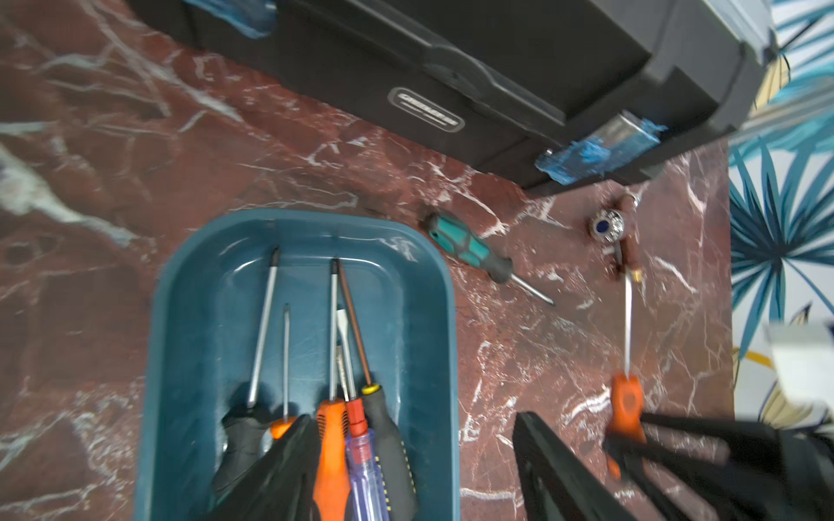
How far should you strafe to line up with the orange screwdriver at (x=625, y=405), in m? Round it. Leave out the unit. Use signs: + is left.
-0.14
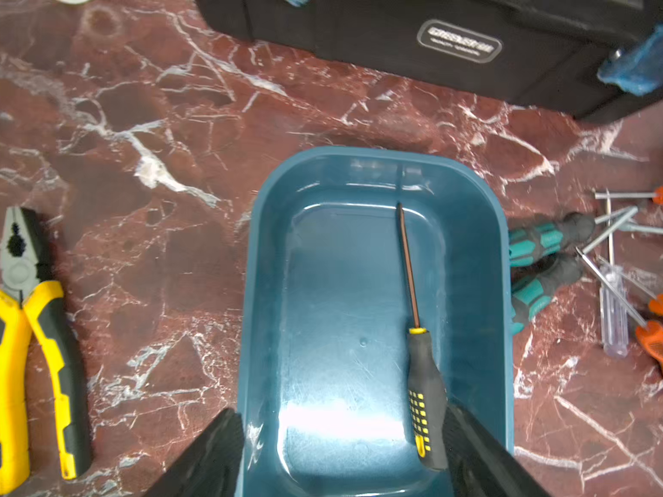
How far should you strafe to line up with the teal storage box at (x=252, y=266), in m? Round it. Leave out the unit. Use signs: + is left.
0.05
